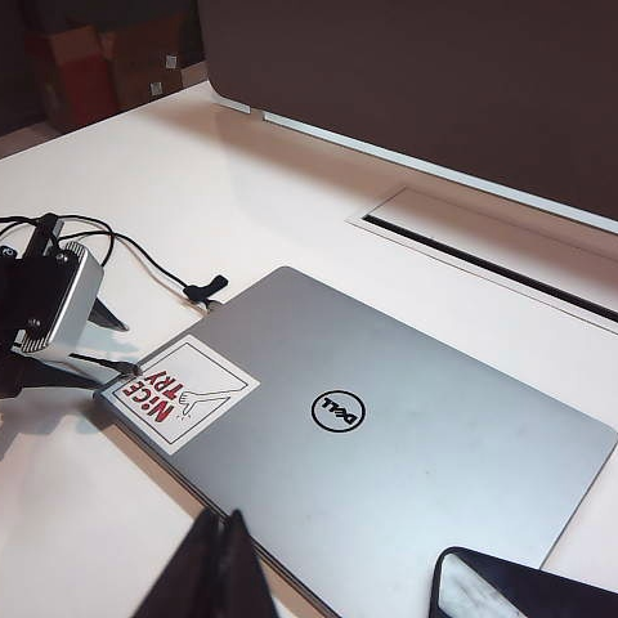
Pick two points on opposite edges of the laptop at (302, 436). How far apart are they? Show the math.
Physical size ~ 32.0 cm
Opposite edges: (147, 359), (545, 558)
Size in pixels = sqrt((545 - 147)**2 + (558 - 359)**2) = 445 px
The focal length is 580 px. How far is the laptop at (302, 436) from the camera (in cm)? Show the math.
Depth = focal length * physical size / size in pixels = 580 * 32.0 / 445 = 41.7 cm
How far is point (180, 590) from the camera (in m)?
0.079
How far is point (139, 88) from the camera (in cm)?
303.0
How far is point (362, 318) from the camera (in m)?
0.518
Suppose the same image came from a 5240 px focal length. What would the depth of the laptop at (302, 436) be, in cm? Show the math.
Depth = focal length * physical size / size in pixels = 5240 * 32.0 / 445 = 376.8 cm
